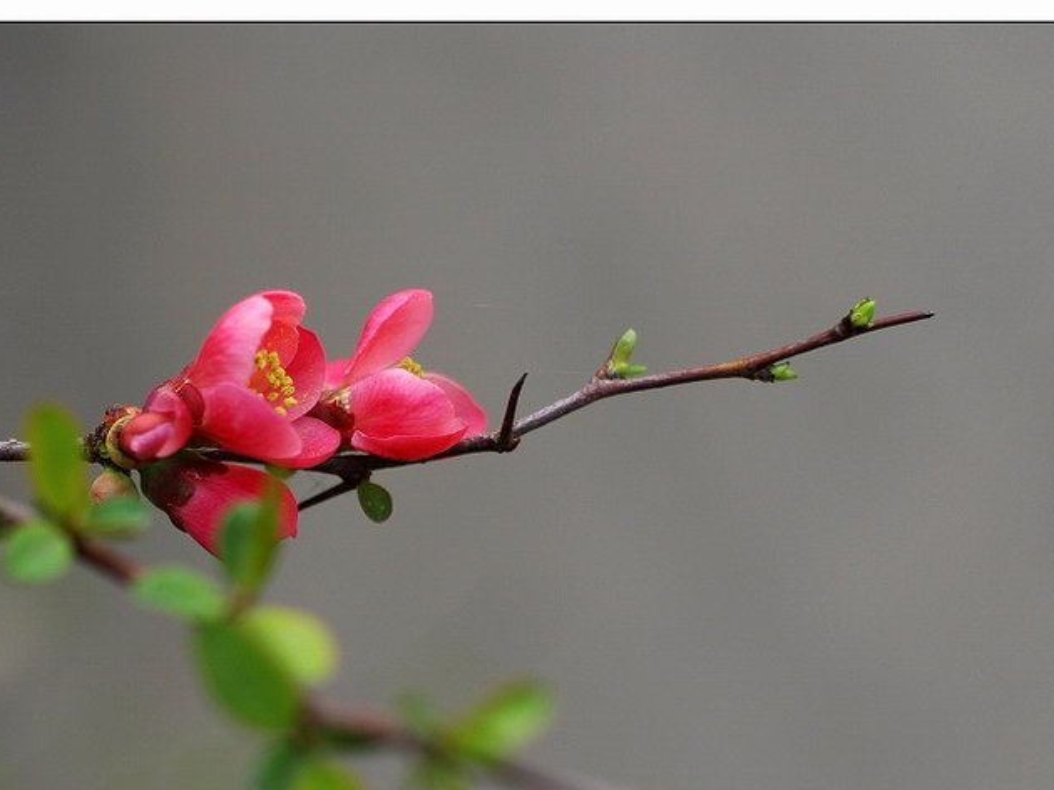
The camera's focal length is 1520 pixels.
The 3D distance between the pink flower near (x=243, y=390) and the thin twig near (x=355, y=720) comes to 5.2cm.
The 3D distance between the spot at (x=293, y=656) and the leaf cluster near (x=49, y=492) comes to 4.0cm.
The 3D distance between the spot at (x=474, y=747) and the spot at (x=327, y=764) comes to 2.5cm.
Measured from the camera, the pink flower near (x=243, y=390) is 21.7cm away.
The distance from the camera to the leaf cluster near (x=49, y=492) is 19.5cm.
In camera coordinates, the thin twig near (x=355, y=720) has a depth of 19.5cm.
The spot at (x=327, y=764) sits 19.3cm from the camera.
